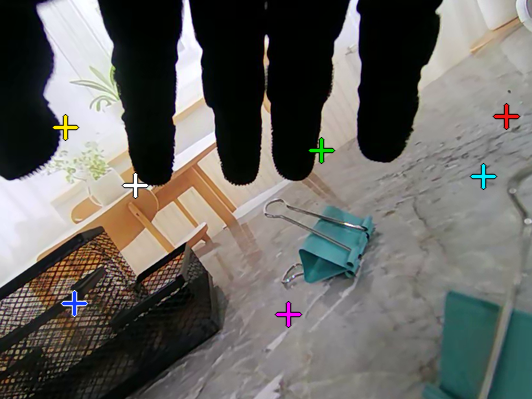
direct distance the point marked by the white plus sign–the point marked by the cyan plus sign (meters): 0.402
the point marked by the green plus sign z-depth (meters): 0.563
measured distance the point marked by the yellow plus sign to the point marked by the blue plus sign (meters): 0.300
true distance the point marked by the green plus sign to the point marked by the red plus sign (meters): 0.322
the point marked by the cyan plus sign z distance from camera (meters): 0.194
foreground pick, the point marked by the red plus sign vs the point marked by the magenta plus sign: point marked by the magenta plus sign
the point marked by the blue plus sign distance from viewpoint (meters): 0.202
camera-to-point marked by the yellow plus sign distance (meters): 0.419
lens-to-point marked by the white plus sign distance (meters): 0.471
